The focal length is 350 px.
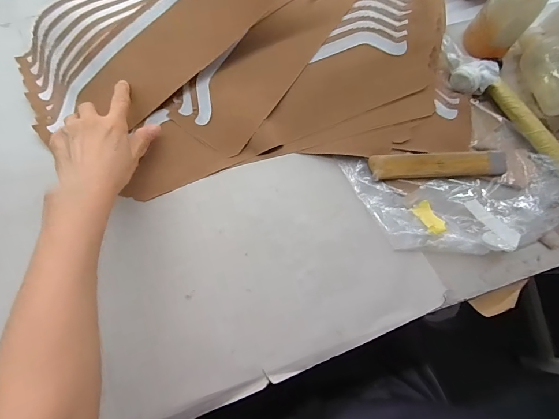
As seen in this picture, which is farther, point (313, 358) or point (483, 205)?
point (483, 205)

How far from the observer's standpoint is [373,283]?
399 millimetres

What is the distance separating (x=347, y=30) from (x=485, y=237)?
307 mm

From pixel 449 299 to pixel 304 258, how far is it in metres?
0.170

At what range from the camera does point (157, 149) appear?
42.5 cm

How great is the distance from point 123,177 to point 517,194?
0.467 metres

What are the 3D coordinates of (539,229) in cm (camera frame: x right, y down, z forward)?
(31.4, 2.5, 41.8)

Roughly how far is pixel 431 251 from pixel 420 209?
0.174 feet

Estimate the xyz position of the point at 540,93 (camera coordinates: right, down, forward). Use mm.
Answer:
(362, -161, 480)

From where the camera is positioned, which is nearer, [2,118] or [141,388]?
[141,388]

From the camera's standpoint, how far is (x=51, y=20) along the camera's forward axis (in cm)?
44.4

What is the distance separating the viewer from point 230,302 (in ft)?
1.242

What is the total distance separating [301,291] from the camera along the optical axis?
38.9cm

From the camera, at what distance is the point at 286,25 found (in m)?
0.446

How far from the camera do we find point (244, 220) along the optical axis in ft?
1.357

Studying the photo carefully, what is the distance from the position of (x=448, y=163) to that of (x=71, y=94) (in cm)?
48.3

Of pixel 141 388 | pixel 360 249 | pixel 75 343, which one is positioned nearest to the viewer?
pixel 75 343

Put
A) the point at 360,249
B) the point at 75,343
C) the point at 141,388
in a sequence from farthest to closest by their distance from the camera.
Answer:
the point at 360,249, the point at 141,388, the point at 75,343

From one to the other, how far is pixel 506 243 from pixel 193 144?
1.274ft

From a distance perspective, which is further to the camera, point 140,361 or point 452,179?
point 452,179

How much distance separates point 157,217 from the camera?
398 millimetres

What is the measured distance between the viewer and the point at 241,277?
0.388 metres

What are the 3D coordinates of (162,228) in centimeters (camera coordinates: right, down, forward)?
(-13.3, 2.1, 39.5)
